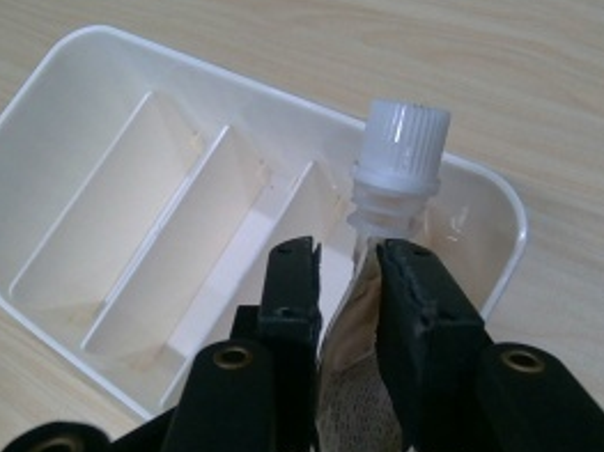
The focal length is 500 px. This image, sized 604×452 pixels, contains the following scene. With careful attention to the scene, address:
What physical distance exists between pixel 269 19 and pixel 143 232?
0.168 metres

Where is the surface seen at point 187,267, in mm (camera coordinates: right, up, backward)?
(-59, -21, -256)

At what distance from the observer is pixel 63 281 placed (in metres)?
0.257

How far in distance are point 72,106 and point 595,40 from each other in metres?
0.285

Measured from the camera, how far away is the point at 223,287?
274 millimetres

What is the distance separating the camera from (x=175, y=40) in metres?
0.356

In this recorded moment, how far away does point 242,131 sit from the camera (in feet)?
0.812

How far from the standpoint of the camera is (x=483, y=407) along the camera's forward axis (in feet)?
0.208

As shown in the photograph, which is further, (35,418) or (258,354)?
(35,418)

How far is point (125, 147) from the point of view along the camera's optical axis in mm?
257

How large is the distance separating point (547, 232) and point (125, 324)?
0.210m

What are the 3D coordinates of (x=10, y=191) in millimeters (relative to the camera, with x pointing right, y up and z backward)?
(-146, 17, -247)

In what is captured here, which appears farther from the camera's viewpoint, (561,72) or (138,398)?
(561,72)

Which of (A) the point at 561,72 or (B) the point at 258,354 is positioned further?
(A) the point at 561,72

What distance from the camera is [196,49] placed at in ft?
1.141

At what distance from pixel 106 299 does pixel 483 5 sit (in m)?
0.285

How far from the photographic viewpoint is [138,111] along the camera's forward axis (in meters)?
0.254

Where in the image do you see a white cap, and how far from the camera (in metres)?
(405,138), 0.102 metres
